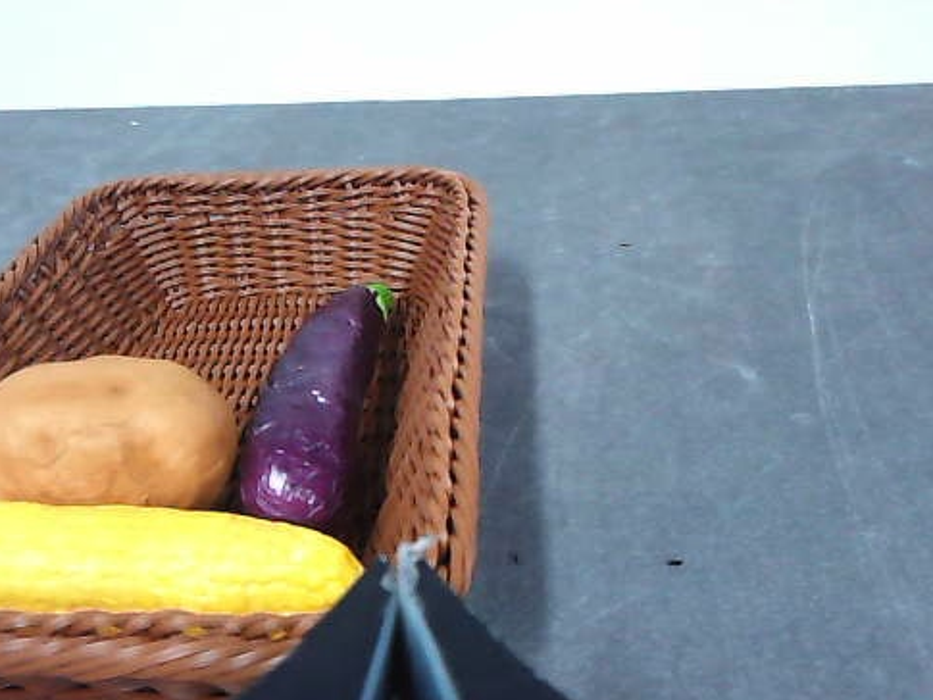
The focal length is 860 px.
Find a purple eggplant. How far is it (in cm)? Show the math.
Position in the image: (299, 450)
Edge pixels: (265, 387), (361, 410)
Span in the image = √((361 − 265)² + (410 − 387)²) = 99 px
True span ≈ 3.2 cm
Depth = focal length × true span ÷ span in the image = 860 × 3.2 ÷ 99 = 27.8 cm
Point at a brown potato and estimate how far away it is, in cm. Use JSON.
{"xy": [97, 429], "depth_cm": 25.2}
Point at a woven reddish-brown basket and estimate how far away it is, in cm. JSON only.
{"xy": [199, 272], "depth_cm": 42.6}
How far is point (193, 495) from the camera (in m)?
0.261
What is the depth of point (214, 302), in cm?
42.6
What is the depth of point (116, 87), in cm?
73.3
